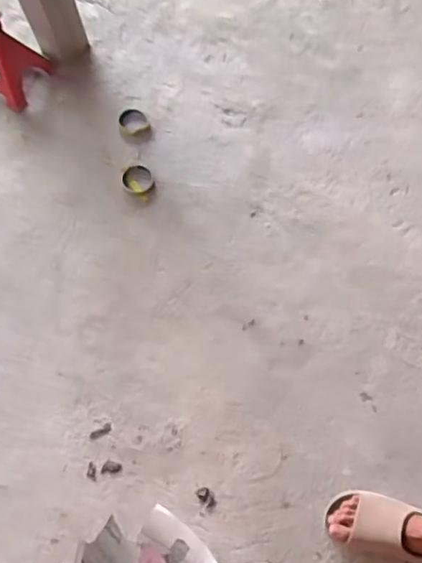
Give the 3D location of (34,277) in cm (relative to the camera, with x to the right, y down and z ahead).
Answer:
(-44.5, -1.0, 144.4)

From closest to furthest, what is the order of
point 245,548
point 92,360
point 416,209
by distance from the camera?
point 245,548 → point 92,360 → point 416,209

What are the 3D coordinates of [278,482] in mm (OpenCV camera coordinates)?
(152, 450, 1270)

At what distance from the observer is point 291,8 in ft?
6.122

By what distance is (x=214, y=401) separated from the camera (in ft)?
4.331

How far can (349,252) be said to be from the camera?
1.458 meters

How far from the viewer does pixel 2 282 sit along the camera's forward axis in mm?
1439

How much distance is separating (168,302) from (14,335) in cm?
38.6

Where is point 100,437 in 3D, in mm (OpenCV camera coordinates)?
(-256, 361, 1307)

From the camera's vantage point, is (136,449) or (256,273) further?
(256,273)

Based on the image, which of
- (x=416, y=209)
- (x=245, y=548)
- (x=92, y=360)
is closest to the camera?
(x=245, y=548)

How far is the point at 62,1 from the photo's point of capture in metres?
1.451

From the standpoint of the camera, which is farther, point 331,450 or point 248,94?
point 248,94

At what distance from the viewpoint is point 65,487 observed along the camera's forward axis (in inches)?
49.84

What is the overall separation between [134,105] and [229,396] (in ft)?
2.806

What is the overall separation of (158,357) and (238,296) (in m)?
0.247

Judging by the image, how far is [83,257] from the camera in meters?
1.457

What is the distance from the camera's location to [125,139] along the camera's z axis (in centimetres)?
156.6

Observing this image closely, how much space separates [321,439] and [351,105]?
969mm

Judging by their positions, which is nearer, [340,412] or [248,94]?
[340,412]

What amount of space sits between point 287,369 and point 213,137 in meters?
0.673

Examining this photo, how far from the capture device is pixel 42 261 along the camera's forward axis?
4.778 ft

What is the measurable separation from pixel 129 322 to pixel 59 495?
0.429 metres
